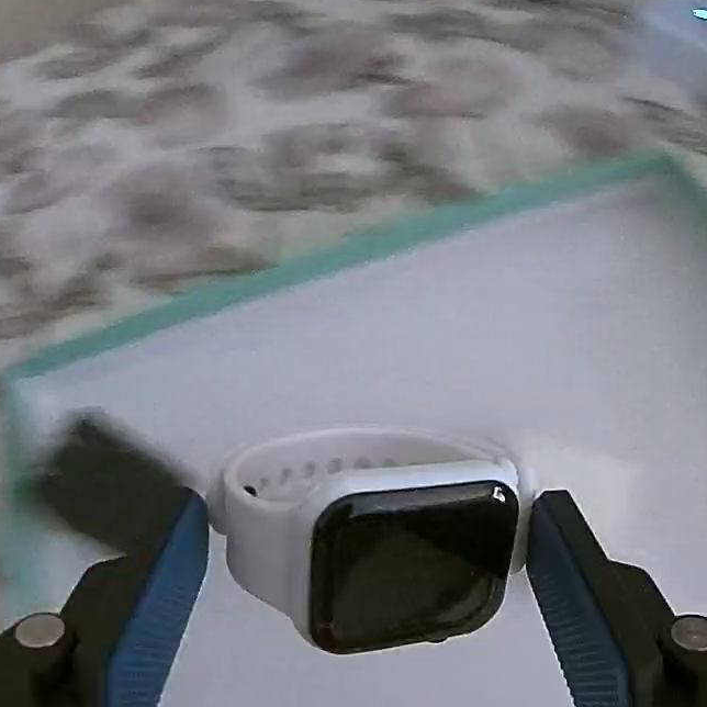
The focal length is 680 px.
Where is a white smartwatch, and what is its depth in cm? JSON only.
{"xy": [380, 537], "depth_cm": 9.8}
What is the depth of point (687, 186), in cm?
24.8
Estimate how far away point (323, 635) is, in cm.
9.8
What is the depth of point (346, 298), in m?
0.28
